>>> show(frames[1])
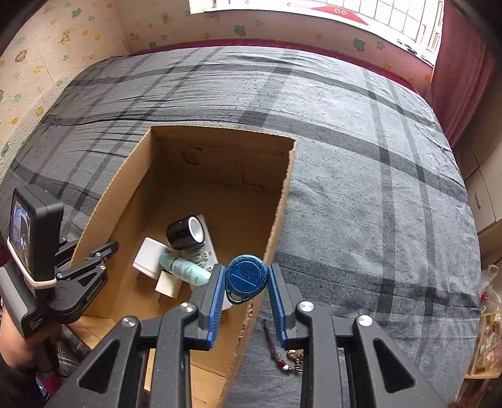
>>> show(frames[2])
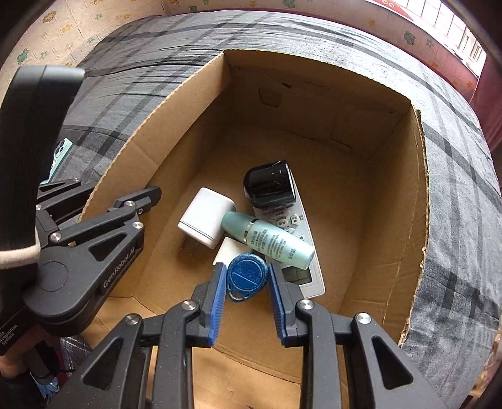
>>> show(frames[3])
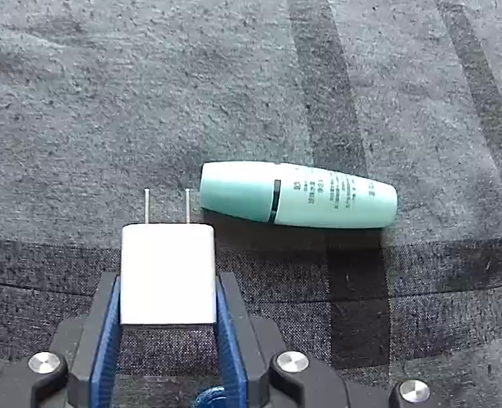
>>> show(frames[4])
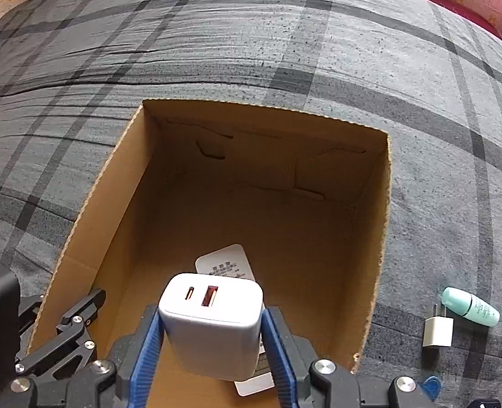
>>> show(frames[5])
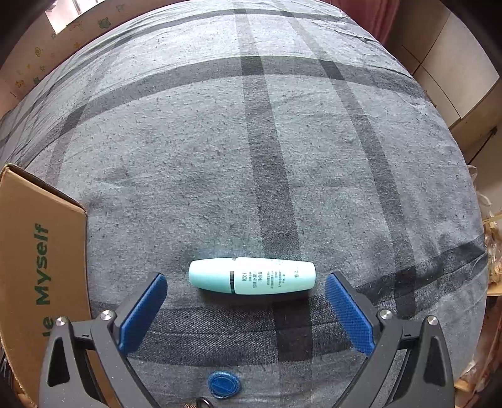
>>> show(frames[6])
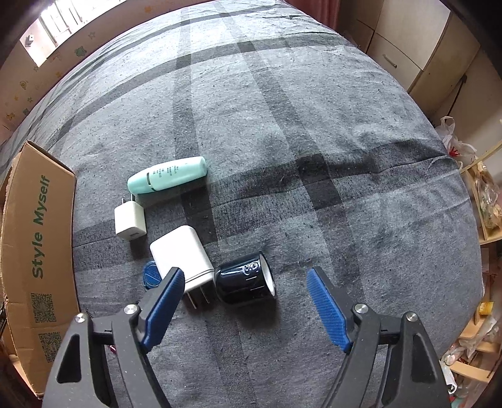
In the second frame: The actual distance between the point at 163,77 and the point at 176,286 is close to 45.0 centimetres.
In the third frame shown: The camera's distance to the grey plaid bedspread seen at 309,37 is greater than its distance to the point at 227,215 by 4.2 centimetres.
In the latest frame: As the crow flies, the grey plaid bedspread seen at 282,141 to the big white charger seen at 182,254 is 14.3 centimetres.
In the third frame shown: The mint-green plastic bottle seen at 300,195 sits 17.1 centimetres from the camera.
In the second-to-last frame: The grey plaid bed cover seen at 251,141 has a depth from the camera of 16.9 centimetres.
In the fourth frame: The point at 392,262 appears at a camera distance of 26.6 centimetres.
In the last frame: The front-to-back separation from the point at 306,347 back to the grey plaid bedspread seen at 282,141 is 5.1 centimetres.
